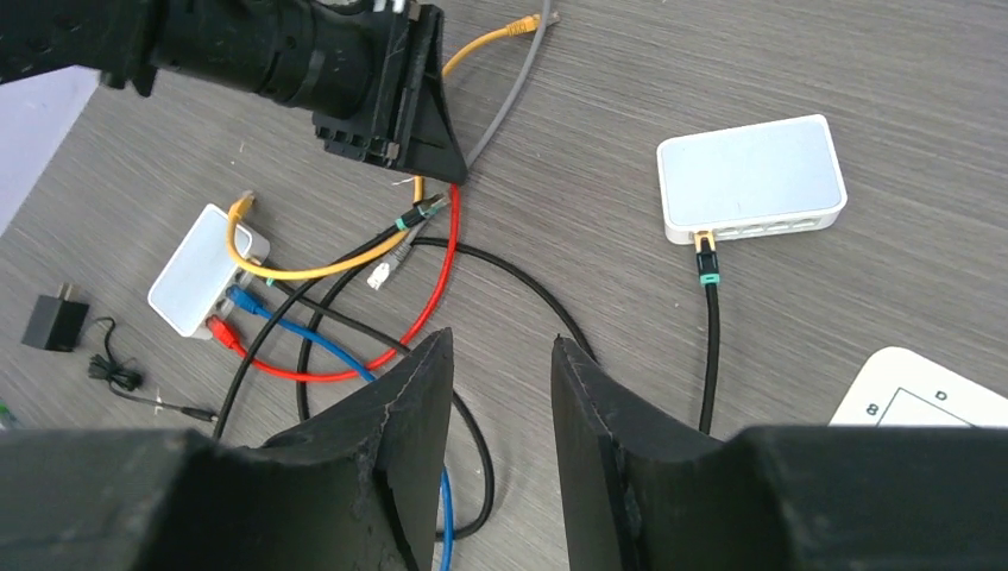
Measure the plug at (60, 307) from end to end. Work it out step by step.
Physical size ≈ 6.6 cm
Edge pixels: (47, 350), (68, 283)
Size in pixels = sqrt((68 - 47)^2 + (350 - 283)^2) = 70 px
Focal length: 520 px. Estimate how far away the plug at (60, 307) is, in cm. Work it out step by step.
Distance = focal length * physical size / size in pixels = 520 * 6.6 / 70 = 49.0 cm
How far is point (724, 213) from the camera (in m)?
0.316
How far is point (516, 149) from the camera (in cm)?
40.3
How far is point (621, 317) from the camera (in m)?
0.350
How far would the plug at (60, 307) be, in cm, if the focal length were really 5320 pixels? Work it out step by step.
Distance = focal length * physical size / size in pixels = 5320 * 6.6 / 70 = 501.6 cm
